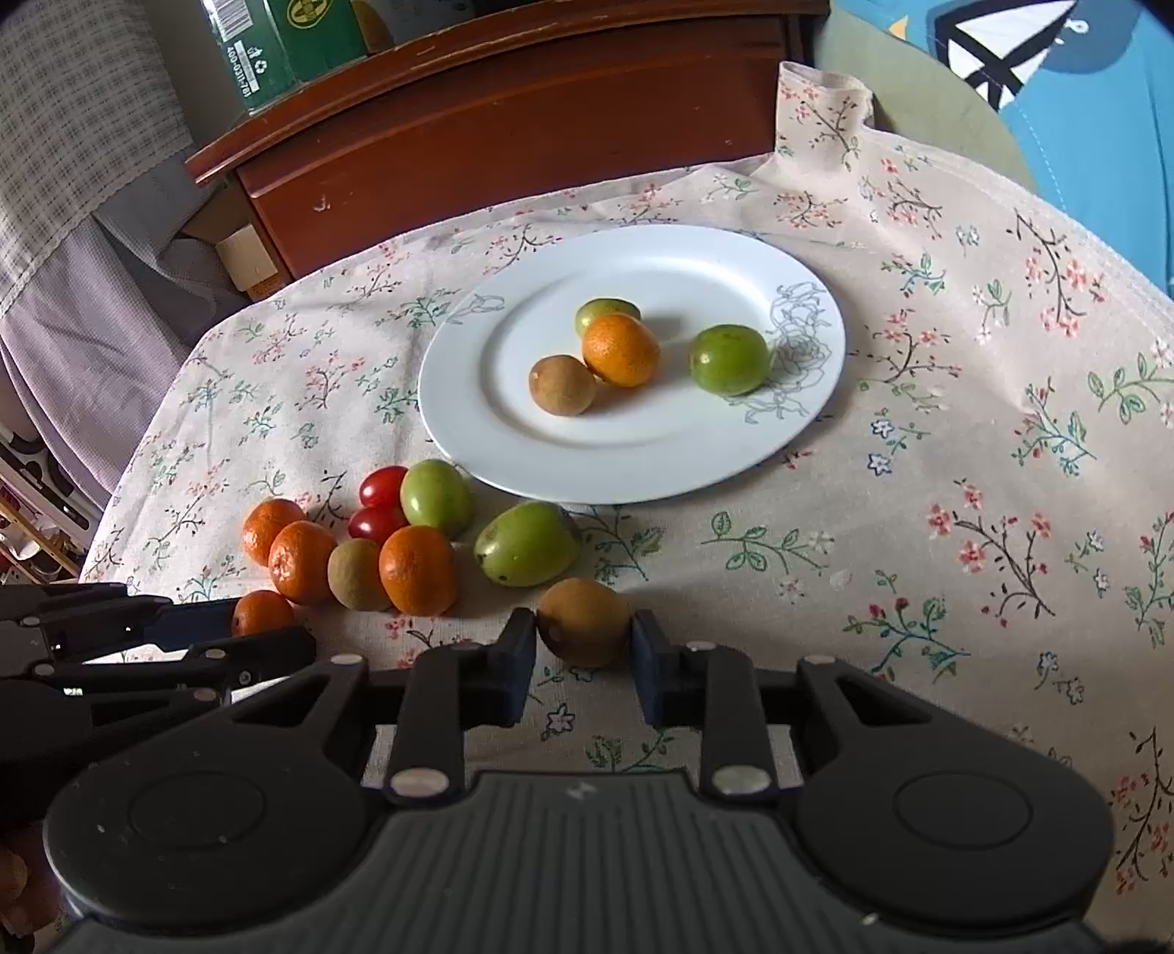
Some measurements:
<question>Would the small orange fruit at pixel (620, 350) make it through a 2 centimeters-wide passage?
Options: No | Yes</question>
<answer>No</answer>
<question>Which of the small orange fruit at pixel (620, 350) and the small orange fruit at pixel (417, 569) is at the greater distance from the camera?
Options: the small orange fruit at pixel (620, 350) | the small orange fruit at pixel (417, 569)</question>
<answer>the small orange fruit at pixel (620, 350)</answer>
